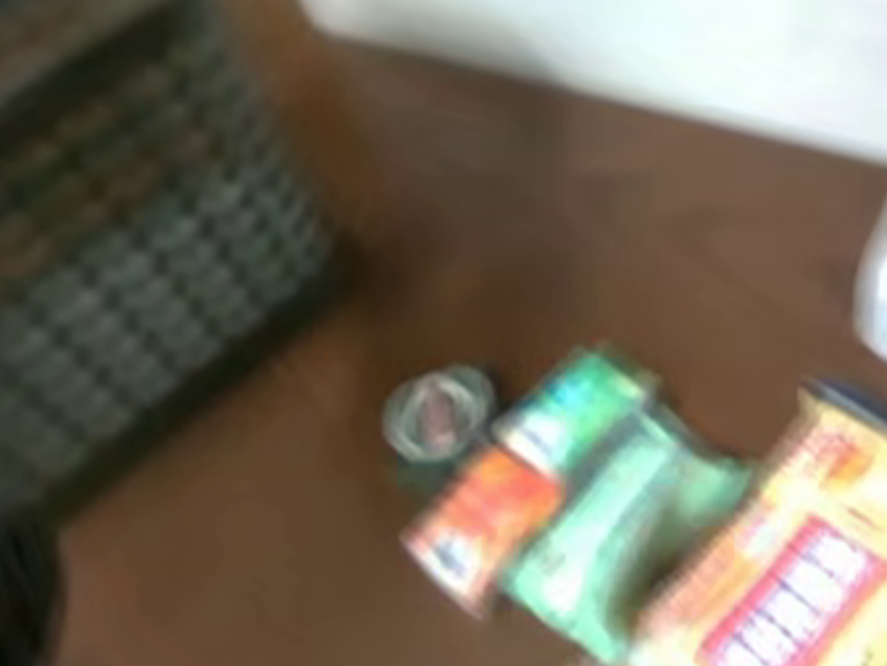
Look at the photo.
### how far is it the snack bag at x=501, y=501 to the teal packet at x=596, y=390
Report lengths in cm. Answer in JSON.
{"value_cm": 8.2}

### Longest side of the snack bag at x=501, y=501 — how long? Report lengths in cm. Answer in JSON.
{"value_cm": 7.5}

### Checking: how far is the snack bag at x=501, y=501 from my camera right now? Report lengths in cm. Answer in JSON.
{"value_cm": 44.8}

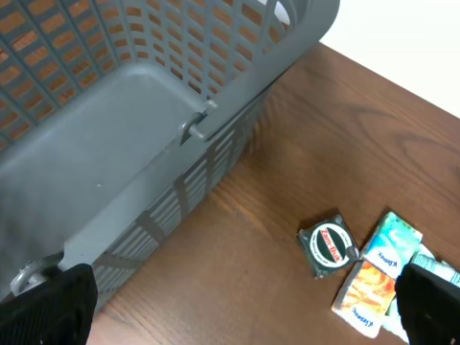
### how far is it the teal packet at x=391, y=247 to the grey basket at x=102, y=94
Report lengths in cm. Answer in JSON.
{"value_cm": 45.1}

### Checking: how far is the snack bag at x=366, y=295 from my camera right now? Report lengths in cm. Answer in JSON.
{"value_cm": 37.5}

